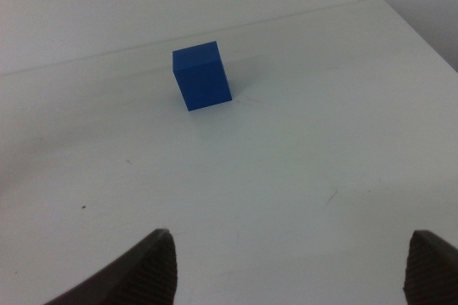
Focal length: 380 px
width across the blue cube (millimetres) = 51
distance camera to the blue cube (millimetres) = 411
